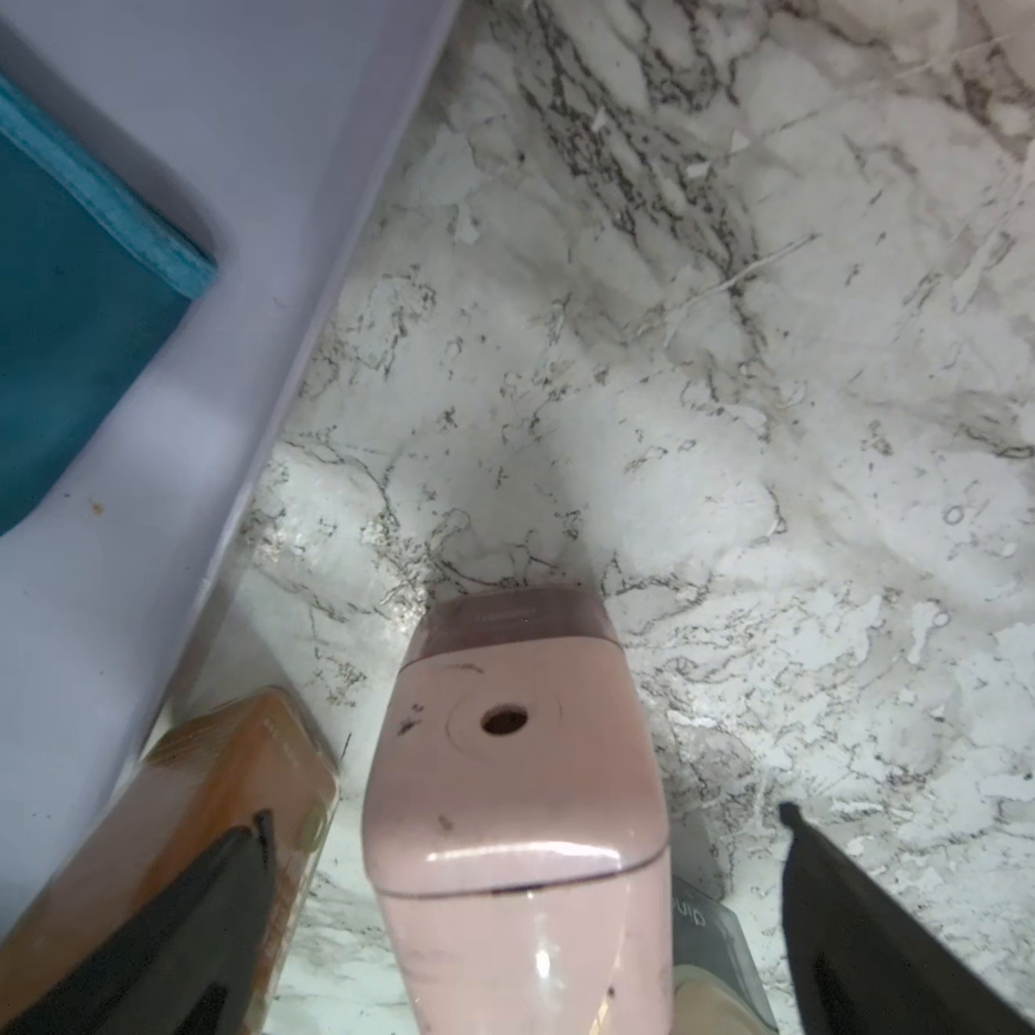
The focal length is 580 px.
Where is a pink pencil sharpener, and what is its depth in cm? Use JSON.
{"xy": [512, 824], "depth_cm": 9.3}
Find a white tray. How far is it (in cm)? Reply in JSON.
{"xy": [242, 105], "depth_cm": 12.4}
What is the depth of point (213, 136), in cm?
12.5
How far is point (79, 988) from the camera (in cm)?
6.1
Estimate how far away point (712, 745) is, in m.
0.185
